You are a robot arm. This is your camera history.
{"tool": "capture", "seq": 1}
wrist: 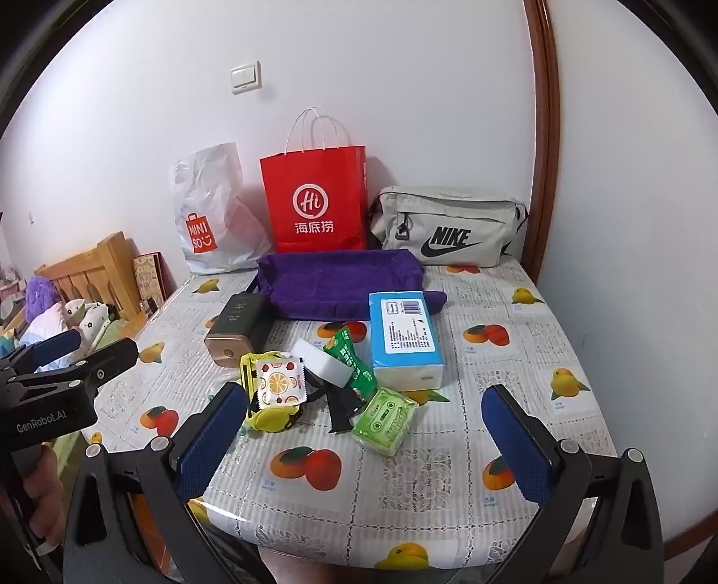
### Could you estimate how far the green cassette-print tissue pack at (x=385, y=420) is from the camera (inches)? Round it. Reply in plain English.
12in, roughly.

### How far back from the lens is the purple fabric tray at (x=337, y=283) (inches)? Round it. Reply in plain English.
Looks like 23in.

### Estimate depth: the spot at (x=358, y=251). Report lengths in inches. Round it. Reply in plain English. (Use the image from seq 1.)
25in.

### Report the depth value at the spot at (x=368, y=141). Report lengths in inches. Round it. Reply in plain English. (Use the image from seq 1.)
It's about 24in away.

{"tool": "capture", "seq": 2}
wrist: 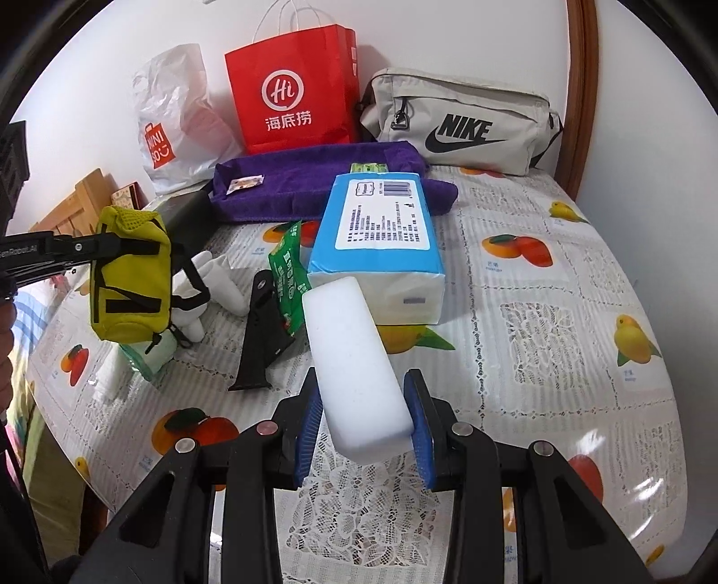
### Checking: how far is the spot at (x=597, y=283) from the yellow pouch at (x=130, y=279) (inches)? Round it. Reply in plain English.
17in

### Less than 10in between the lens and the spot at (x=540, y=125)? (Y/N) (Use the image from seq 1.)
N.

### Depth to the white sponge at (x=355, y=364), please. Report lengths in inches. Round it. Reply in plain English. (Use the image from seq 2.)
4in from the camera.

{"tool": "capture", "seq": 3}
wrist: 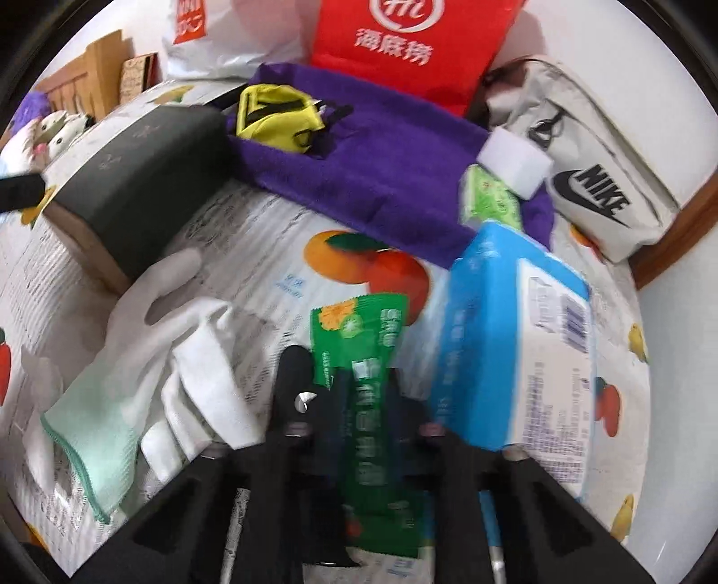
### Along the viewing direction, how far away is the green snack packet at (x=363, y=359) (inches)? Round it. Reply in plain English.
It's about 5in away.

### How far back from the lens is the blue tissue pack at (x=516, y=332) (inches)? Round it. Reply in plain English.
4in or so.

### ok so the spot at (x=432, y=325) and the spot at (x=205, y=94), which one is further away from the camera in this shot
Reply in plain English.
I'd go with the spot at (x=205, y=94).

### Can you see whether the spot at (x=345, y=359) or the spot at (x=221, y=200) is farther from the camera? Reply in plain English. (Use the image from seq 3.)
That would be the spot at (x=221, y=200).

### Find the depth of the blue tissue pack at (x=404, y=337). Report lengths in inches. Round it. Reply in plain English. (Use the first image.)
Estimated at 14in.

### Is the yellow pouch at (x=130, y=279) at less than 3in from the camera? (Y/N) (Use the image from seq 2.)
N.

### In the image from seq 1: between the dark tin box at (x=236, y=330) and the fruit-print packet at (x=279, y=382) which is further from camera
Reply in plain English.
The farther one is the dark tin box.

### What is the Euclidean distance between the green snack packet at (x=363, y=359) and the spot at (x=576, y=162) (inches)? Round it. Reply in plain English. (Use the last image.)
Roughly 13in in a straight line.

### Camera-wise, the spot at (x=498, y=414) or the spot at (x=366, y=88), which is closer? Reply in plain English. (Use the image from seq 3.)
I'd say the spot at (x=498, y=414).

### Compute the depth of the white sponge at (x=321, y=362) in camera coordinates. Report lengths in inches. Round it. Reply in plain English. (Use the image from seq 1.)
13in or so.

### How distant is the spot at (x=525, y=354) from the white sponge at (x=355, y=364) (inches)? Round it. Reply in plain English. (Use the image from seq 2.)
Approximately 6in.

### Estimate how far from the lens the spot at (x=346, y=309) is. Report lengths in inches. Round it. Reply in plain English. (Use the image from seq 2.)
About 5in from the camera.

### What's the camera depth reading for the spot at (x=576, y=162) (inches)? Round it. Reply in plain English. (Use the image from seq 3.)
Around 9in.

